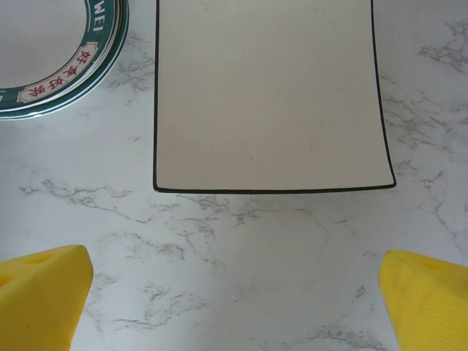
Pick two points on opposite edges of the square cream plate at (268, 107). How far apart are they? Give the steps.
Physical span ≈ 21.5 cm
Edges: (156, 96), (379, 96)
Span in the image = 379 − 156 = 223 px
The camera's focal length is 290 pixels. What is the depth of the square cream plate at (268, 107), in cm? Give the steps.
Distance = focal length × physical span / span in the image = 290 × 21.5 / 223 = 28.0 cm
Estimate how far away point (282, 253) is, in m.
0.277
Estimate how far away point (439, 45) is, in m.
0.327
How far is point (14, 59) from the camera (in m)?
0.241
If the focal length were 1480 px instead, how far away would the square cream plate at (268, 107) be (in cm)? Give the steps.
Distance = focal length × physical span / span in the image = 1480 × 21.5 / 223 = 142.7 cm
